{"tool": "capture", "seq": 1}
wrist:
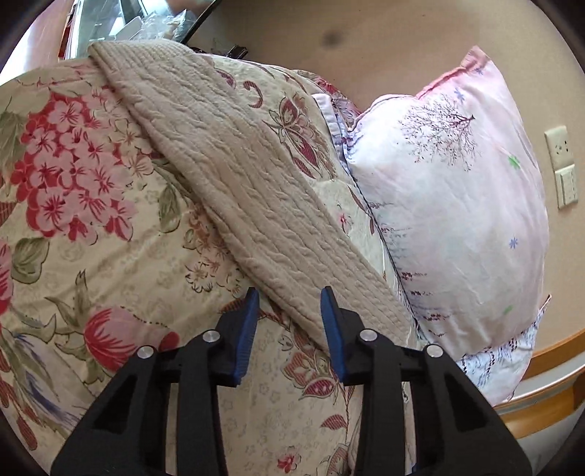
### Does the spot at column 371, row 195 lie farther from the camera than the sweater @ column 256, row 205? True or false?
true

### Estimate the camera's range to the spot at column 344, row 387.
181 millimetres

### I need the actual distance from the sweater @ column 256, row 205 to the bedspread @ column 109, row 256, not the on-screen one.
104 millimetres

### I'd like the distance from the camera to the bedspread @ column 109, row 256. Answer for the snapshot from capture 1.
84 millimetres

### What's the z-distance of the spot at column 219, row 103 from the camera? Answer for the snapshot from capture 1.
155 millimetres

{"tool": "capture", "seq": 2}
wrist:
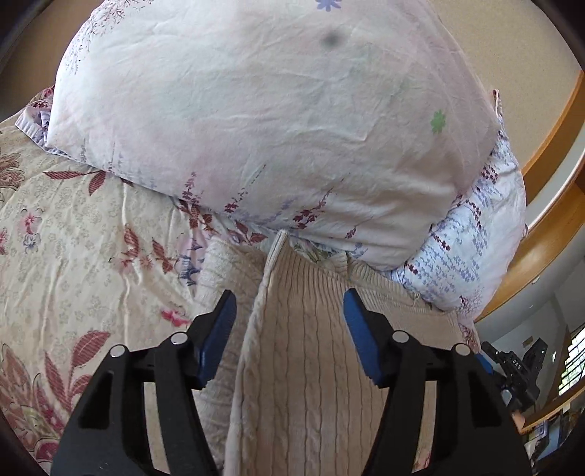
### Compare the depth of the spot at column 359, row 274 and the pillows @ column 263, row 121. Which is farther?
the spot at column 359, row 274

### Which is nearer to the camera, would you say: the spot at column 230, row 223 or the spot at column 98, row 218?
the spot at column 98, row 218

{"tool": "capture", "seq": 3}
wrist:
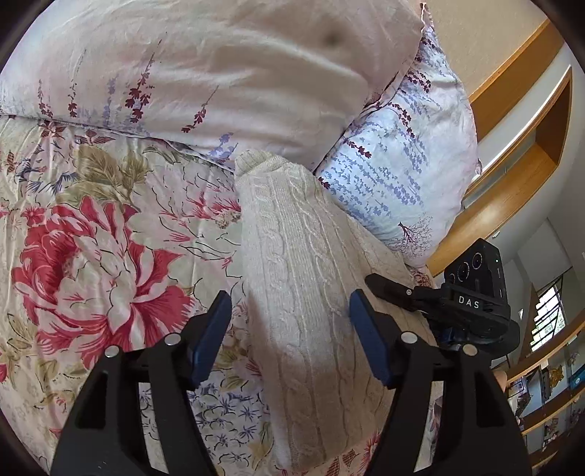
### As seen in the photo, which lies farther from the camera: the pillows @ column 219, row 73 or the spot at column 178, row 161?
the spot at column 178, row 161

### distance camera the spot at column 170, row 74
111 millimetres

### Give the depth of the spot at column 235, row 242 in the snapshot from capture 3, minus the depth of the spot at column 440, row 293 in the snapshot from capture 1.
-95 millimetres

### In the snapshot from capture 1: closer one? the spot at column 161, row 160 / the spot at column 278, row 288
the spot at column 161, row 160

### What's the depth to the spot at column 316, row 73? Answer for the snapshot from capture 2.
111 millimetres

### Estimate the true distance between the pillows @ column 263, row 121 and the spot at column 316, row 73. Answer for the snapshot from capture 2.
46 millimetres

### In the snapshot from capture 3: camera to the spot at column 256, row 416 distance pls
98 millimetres

